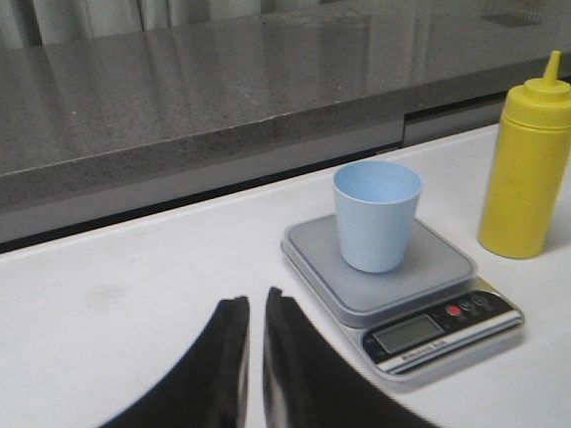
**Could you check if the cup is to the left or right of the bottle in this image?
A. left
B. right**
A. left

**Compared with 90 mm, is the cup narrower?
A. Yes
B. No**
A. Yes

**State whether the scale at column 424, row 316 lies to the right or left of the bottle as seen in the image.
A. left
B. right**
A. left

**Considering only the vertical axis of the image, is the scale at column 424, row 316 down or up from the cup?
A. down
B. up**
A. down

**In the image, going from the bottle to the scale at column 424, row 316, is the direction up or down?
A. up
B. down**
B. down

